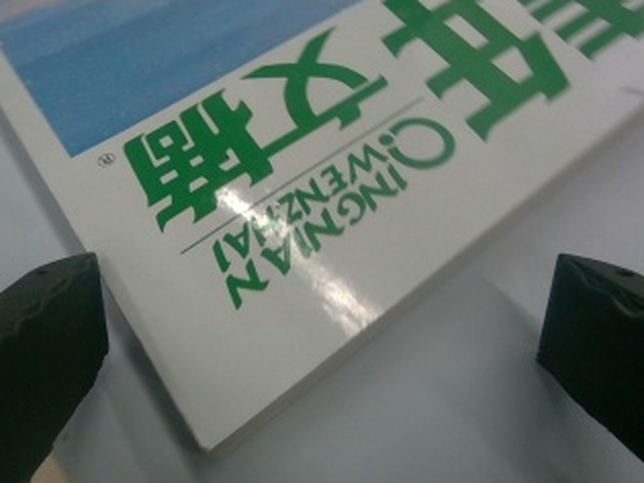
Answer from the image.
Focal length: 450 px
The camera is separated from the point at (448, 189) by 10.6 centimetres.
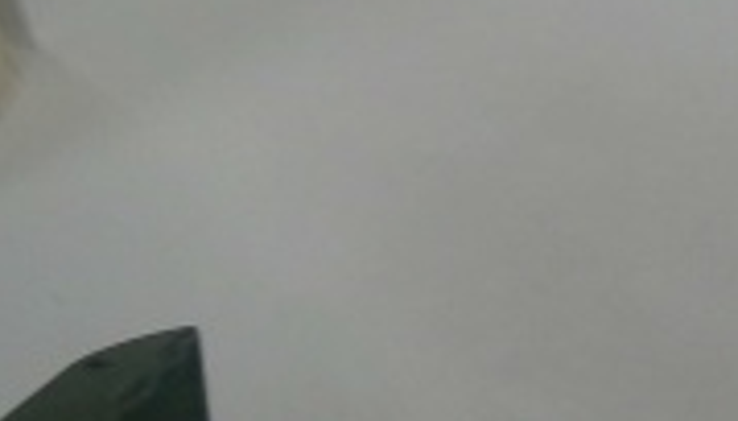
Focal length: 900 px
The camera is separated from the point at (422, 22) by 18.6 centimetres.
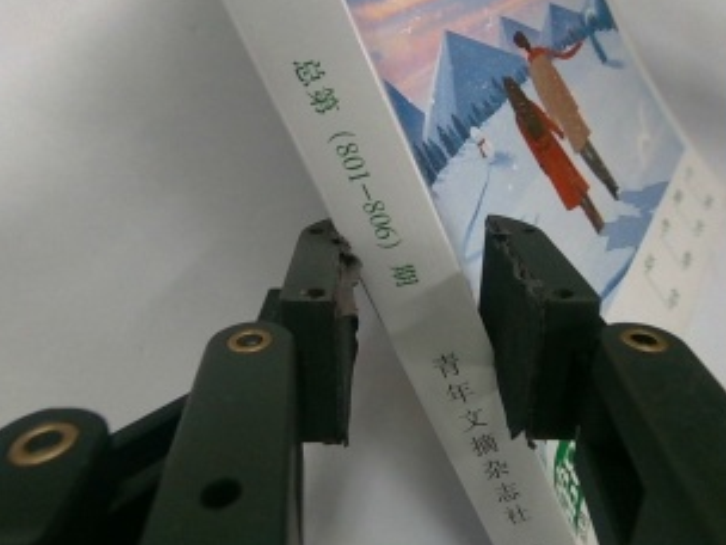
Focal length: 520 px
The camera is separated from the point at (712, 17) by 36.2 centimetres.
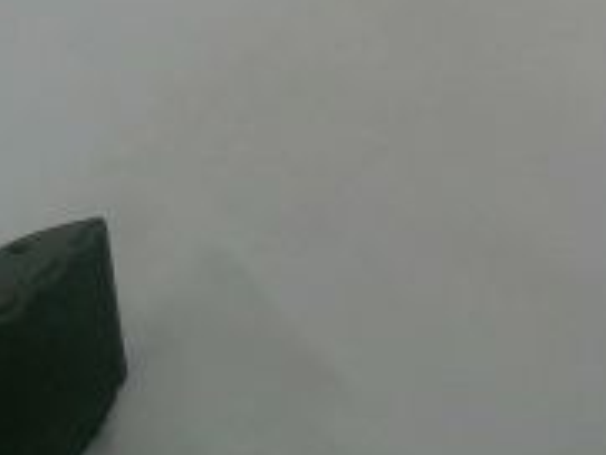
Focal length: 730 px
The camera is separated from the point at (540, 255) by 10.2 centimetres.
